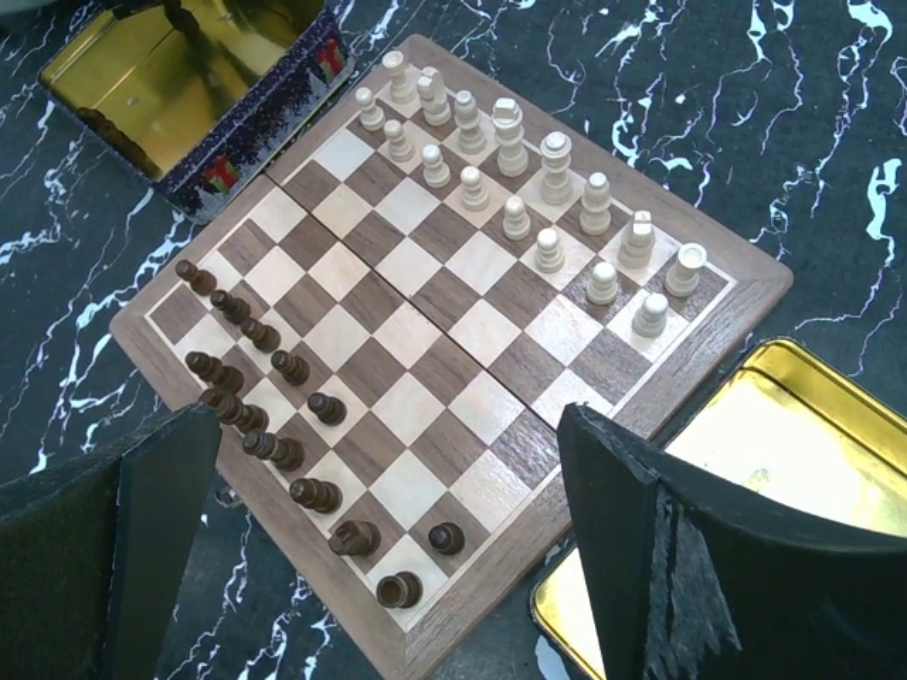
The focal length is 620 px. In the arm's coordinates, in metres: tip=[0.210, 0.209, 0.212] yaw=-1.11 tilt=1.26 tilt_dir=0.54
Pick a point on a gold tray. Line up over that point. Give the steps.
Gold tray: pixel (788, 432)
Where the gripper would land: (486, 504)
Error right in the image ≈ 0.149 m
Error up in the image ≈ 0.031 m
Image right, in the arm's axes = (cos(yaw), sin(yaw)) = (cos(-1.11), sin(-1.11)) = (0.445, -0.896)
Image up, in the arm's axes = (-sin(yaw), cos(yaw)) = (0.896, 0.445)
Move = error right × image right + error up × image up = 0.149 × (0.445, -0.896) + 0.031 × (0.896, 0.445) = (0.094, -0.120) m
New position = tip + move = (0.210, 0.209) + (0.094, -0.120) = (0.304, 0.089) m
Length of the move = √(0.094² + (-0.120)²) = 0.152 m
Already lined up (within 0.02 m)? 0.152 ≥ 0.02, so no
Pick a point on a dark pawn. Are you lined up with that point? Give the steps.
Dark pawn: pixel (316, 495)
Where the gripper would land: (486, 504)
Error right in the image ≈ -0.077 m
Error up in the image ≈ 0.004 m
Image right, in the arm's axes = (cos(yaw), sin(yaw)) = (cos(-1.11), sin(-1.11)) = (0.445, -0.896)
Image up, in the arm's axes = (-sin(yaw), cos(yaw)) = (0.896, 0.445)
Move = error right × image right + error up × image up = -0.077 × (0.445, -0.896) + 0.004 × (0.896, 0.445) = (-0.031, 0.071) m
New position = tip + move = (0.210, 0.209) + (-0.031, 0.071) = (0.179, 0.280) m
Length of the move = √((-0.031)² + 0.071²) = 0.077 m
Lined up (within 0.02 m)? 0.077 ≥ 0.02, so no
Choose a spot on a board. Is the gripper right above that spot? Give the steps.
Board: pixel (454, 340)
Where the gripper would land: (486, 504)
Error right in the image ≈ -0.012 m
Error up in the image ≈ 0.088 m
Image right, in the arm's axes = (cos(yaw), sin(yaw)) = (cos(-1.11), sin(-1.11)) = (0.445, -0.896)
Image up, in the arm's axes = (-sin(yaw), cos(yaw)) = (0.896, 0.445)
Move = error right × image right + error up × image up = -0.012 × (0.445, -0.896) + 0.088 × (0.896, 0.445) = (0.074, 0.050) m
New position = tip + move = (0.210, 0.209) + (0.074, 0.050) = (0.284, 0.259) m
Length of the move = √(0.074² + 0.050²) = 0.089 m
Lined up (within 0.02 m)? 0.089 ≥ 0.02, so no
